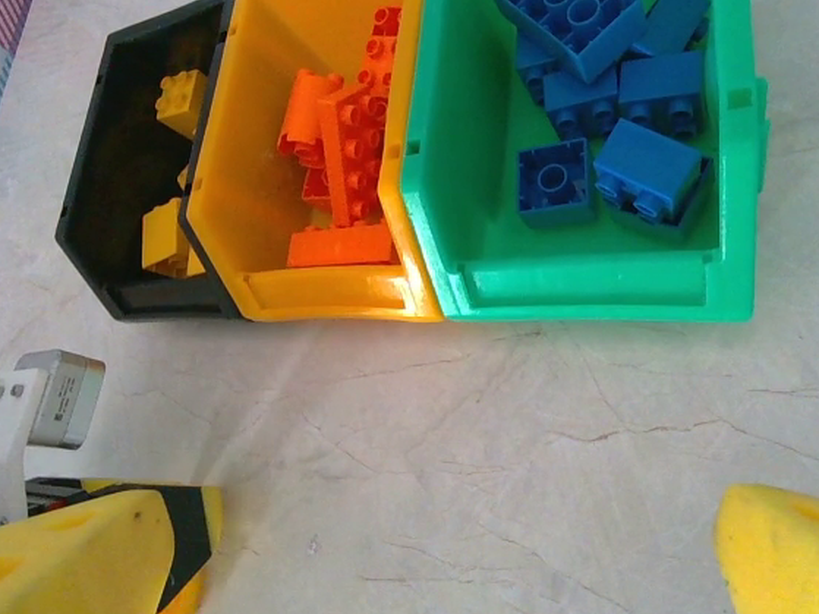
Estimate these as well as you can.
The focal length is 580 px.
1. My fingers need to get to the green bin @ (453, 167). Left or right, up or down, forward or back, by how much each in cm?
right by 0.7 cm; up by 1.7 cm; forward by 17.0 cm
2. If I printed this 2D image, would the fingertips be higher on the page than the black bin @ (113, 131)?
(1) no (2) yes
(1) no
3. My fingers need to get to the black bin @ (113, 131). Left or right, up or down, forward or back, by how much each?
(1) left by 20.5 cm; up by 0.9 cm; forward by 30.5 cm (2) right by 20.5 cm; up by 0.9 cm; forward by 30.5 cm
(1) left by 20.5 cm; up by 0.9 cm; forward by 30.5 cm
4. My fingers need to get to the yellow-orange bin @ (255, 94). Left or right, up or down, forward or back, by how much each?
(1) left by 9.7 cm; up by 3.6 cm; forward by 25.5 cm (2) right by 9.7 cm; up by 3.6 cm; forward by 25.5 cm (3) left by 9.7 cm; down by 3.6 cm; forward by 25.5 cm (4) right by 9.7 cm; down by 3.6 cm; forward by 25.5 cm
(1) left by 9.7 cm; up by 3.6 cm; forward by 25.5 cm
